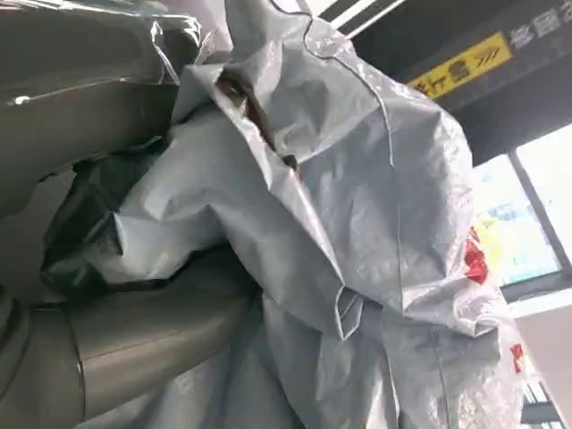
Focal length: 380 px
### Figure out whether the point at x=563, y=280 or the point at x=514, y=71 is nearer the camera.
1) the point at x=514, y=71
2) the point at x=563, y=280
1

### Tell me how far it is between the point at x=32, y=232 and the point at x=568, y=103.
1) 34.1 centimetres
2) 19.5 centimetres
3) 11.2 centimetres
1

### So is the point at x=32, y=232 further from the camera than 30 centimetres, would you say?
1) Yes
2) No
2

### Quick one: depth of the point at x=477, y=138?
1) 21.5 centimetres
2) 30.1 centimetres
2

### what depth is the point at x=533, y=52 at
1) 27.3 centimetres
2) 59.5 centimetres
1

### What depth would a depth sensor at the camera report for the point at x=568, y=103?
1) 27.5 centimetres
2) 47.3 centimetres
1

### Between the point at x=563, y=280 and the point at x=514, y=71, how far is it?
1) 229.5 centimetres
2) 358.4 centimetres
1

